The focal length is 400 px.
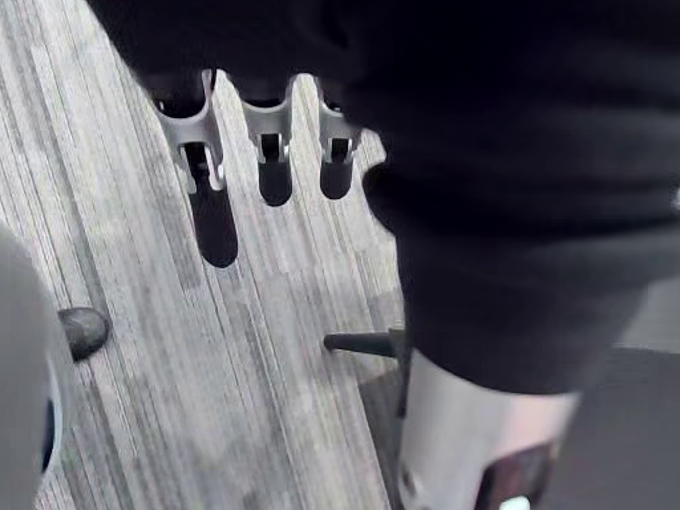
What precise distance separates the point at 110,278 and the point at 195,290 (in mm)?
112

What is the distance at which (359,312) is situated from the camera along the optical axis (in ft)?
2.424

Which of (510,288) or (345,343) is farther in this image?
(345,343)

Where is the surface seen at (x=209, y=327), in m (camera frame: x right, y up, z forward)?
(-0.195, -0.109, 0.591)

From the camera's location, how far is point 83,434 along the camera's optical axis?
0.500m

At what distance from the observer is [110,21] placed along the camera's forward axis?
73 mm

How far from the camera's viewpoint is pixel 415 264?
0.232 ft

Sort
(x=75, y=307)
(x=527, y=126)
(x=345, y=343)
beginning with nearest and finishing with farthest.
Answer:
(x=527, y=126)
(x=75, y=307)
(x=345, y=343)

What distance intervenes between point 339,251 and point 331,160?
1.795 ft

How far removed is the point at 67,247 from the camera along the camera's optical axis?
1.625 feet

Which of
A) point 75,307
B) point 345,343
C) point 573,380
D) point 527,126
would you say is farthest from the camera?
point 345,343

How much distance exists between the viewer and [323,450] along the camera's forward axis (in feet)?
2.254

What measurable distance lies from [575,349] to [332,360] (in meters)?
0.660

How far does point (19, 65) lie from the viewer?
0.475 m

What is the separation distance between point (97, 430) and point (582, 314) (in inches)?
23.90

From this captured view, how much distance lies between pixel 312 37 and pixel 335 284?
654mm

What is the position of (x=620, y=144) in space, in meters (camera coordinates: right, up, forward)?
(0.032, 0.013, 0.048)

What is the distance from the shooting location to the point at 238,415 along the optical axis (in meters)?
0.610

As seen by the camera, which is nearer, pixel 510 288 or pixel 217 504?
pixel 510 288

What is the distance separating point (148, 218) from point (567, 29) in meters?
0.584

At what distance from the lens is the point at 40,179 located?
48.2cm

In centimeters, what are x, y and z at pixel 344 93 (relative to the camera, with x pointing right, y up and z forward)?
(0.1, 2.7, 6.9)

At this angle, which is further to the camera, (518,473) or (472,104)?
(518,473)
